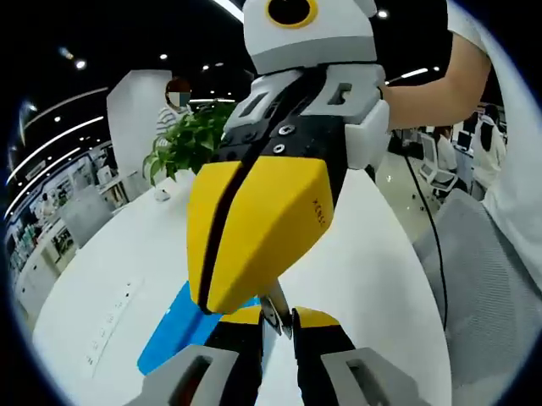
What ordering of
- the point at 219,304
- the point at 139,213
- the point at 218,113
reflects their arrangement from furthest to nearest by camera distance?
1. the point at 139,213
2. the point at 218,113
3. the point at 219,304

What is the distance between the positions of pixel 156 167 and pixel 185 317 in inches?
17.57

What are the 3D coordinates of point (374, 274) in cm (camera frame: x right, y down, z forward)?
(16.3, 9.6, 27.1)

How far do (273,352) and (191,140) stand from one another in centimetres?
53.8

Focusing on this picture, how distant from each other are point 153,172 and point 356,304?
0.607 m

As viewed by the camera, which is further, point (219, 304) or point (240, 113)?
point (240, 113)

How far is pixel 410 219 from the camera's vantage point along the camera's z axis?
149.8 centimetres

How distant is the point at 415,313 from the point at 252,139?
30.9 centimetres

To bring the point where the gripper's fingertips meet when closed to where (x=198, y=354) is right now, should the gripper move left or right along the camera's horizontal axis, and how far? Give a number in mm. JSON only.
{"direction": "left", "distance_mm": 35}

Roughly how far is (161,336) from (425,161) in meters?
2.526

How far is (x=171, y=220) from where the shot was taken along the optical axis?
496 millimetres

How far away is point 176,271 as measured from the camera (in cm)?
31.5

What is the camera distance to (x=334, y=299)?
245 millimetres

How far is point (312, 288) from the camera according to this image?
0.269m

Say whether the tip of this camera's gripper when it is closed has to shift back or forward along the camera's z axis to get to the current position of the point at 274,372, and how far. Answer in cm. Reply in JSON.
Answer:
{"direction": "forward", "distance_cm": 4.5}

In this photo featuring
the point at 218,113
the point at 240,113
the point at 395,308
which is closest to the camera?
the point at 240,113

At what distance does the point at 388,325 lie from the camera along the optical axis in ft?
0.622

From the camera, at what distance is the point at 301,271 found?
0.300 metres

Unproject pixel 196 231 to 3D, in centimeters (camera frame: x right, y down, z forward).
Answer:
(-2.5, 0.4, 4.9)

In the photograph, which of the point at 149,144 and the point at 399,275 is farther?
the point at 149,144

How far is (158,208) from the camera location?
23.21 inches

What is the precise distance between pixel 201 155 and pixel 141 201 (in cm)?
52.5

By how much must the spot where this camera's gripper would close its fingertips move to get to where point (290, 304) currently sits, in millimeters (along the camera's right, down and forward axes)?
(10, 70, 132)

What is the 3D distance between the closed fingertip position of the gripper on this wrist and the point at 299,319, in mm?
29

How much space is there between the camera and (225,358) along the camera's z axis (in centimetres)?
4.9

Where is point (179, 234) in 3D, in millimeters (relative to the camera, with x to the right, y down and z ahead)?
(-277, 41, 427)

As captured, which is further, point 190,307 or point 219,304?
point 190,307
